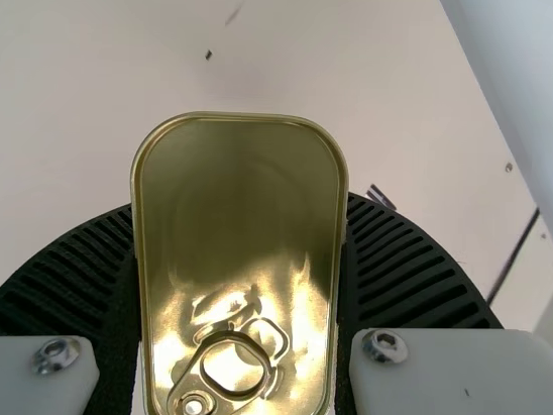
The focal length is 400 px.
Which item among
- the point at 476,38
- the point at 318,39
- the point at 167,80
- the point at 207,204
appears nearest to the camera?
the point at 207,204

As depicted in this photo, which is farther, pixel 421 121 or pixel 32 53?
pixel 421 121

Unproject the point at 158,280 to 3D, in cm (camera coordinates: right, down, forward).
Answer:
(-3.1, 1.9, 10.3)

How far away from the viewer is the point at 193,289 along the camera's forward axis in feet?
0.34

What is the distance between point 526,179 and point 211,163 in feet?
2.49

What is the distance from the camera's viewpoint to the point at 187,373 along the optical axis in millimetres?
106

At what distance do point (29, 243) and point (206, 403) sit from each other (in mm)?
212

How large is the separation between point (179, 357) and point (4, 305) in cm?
4.4

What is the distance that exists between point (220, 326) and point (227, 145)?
0.05m

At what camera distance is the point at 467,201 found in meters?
0.56

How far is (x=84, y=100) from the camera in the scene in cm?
25.1

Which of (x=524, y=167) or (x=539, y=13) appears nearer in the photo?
(x=539, y=13)

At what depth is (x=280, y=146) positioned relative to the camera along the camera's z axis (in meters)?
0.10

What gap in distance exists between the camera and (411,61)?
41.1cm

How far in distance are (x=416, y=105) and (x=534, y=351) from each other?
1.349ft

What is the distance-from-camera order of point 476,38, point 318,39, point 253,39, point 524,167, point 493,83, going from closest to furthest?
point 253,39 → point 318,39 → point 476,38 → point 493,83 → point 524,167

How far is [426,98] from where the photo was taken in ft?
1.45

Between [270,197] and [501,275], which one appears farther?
[501,275]

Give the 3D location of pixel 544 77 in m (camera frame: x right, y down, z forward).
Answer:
(0.330, -0.160, 0.477)

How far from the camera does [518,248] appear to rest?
714 mm

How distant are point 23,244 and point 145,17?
17.1cm

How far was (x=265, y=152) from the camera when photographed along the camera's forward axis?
0.10 metres

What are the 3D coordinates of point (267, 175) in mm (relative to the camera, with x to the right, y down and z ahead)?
(-2, -8, 102)
